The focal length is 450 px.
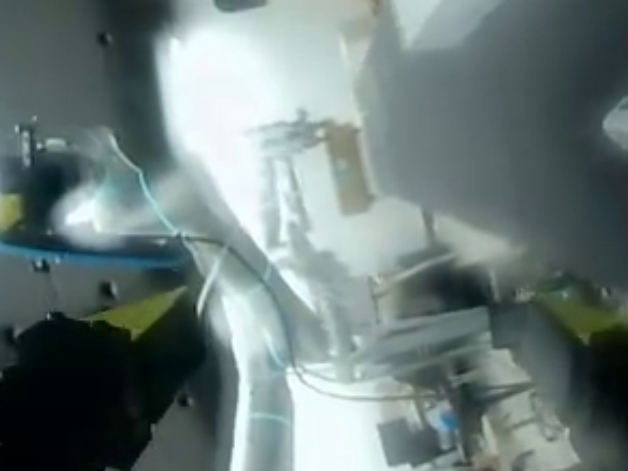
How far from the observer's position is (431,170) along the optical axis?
1.278 meters

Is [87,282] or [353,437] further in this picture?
[353,437]

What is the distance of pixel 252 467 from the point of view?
2.067ft

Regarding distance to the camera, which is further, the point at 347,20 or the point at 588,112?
the point at 347,20

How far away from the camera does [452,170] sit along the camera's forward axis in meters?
1.054

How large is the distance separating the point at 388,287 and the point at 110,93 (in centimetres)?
356.9

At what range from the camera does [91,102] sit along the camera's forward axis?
12.940 ft

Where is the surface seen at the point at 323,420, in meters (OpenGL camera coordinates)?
(0.056, -2.024, -4.662)

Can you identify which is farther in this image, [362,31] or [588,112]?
[362,31]

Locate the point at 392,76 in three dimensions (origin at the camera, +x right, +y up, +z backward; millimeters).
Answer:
(265, 539, -1465)

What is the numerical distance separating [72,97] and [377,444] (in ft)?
15.173

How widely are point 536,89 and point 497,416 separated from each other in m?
3.084

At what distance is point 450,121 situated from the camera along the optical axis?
3.125 ft

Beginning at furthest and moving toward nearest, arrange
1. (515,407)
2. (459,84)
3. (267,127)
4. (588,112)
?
(515,407) → (267,127) → (459,84) → (588,112)

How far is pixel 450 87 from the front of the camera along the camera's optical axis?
882 mm

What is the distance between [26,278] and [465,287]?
10.195ft

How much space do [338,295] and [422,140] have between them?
3.071ft

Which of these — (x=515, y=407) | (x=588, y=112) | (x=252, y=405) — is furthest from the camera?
(x=515, y=407)

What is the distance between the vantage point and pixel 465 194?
100.1 centimetres

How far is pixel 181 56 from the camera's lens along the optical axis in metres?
4.638

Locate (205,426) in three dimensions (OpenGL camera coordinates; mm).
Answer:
(-1242, -2195, -4728)

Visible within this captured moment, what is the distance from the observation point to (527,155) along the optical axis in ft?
1.993

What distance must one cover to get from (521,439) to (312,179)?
324.6 cm
